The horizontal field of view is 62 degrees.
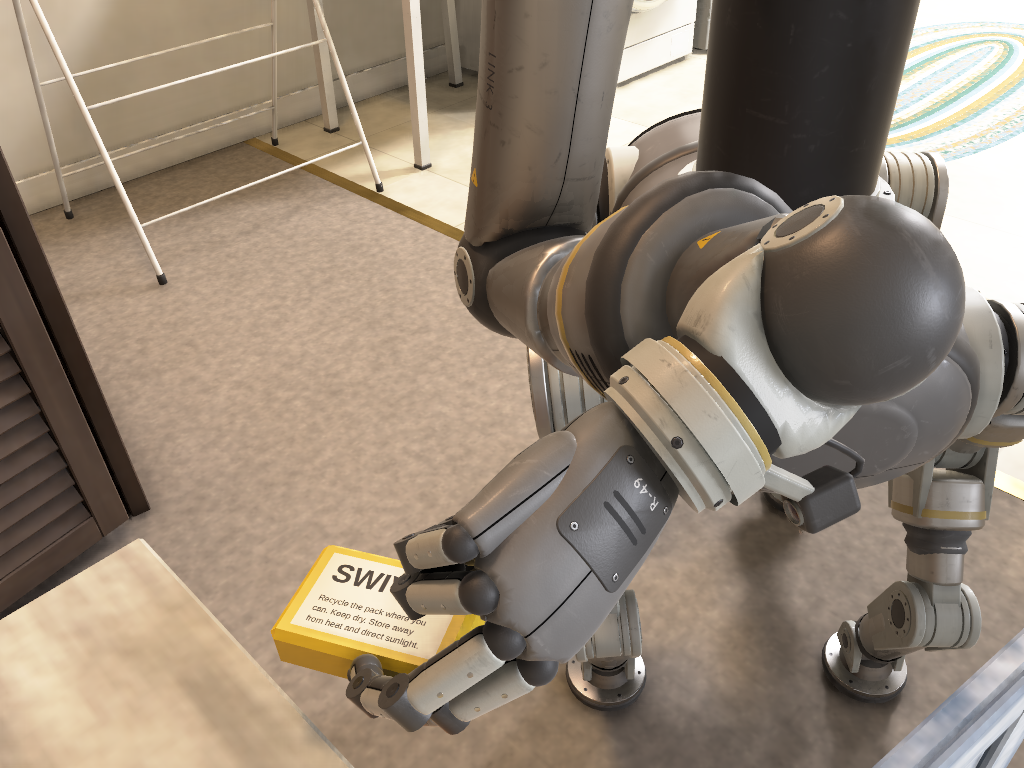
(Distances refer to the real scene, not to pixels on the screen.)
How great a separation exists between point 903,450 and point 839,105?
0.900ft

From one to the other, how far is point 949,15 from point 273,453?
3.128 meters

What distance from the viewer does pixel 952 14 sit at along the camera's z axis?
3.253m

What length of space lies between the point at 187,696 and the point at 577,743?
727 millimetres

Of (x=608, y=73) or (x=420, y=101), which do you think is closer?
(x=608, y=73)

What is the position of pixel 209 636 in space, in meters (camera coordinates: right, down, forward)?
(-0.135, 0.113, 0.384)

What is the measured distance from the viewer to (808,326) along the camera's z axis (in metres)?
0.278

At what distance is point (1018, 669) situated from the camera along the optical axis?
384 millimetres

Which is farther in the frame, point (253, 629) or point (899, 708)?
point (253, 629)

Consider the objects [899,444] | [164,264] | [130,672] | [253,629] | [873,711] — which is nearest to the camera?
[130,672]

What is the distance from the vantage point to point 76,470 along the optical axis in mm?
1167

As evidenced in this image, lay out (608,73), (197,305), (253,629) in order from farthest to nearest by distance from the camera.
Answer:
(197,305), (253,629), (608,73)

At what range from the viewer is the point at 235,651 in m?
0.377

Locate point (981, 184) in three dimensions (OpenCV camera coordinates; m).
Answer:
(1.148, -0.488, 2.103)

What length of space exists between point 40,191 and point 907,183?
6.645 feet

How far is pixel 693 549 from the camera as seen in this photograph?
1219 millimetres

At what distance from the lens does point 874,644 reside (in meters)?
0.944

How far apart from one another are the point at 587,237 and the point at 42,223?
6.917 ft

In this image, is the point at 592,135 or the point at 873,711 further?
the point at 873,711

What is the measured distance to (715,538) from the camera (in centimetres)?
123.3

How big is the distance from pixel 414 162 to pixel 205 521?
1329 millimetres

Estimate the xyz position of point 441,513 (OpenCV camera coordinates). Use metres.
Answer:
(-0.106, 0.195, 1.292)

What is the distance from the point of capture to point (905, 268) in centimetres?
26.9
